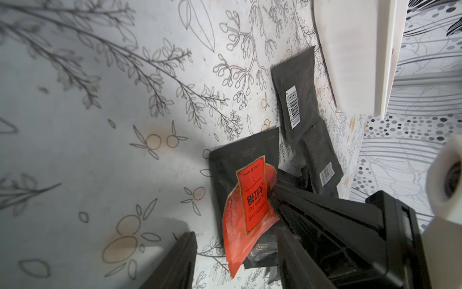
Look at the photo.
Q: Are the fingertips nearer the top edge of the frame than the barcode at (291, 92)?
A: No.
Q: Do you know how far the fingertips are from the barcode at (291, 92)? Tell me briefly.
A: From the end effector fingertips to the barcode at (291, 92) it is 12.3 cm.
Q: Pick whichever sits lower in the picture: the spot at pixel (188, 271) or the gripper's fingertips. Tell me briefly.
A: In the picture, the spot at pixel (188, 271) appears lower than the gripper's fingertips.
